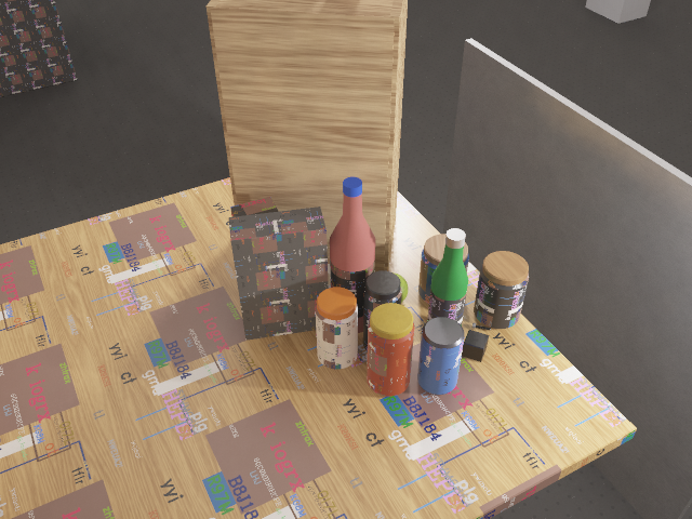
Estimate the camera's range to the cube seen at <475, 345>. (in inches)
45.8 inches
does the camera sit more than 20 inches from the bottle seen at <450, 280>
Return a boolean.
true
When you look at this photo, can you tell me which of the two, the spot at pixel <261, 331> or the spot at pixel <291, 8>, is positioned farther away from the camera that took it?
the spot at pixel <261, 331>
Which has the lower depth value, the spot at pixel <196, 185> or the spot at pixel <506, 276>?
the spot at pixel <506, 276>
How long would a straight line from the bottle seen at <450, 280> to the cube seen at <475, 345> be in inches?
5.2 inches
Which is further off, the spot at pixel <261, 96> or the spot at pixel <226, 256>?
the spot at pixel <226, 256>
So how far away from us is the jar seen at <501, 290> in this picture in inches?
46.0 inches
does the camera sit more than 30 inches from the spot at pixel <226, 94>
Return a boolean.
true
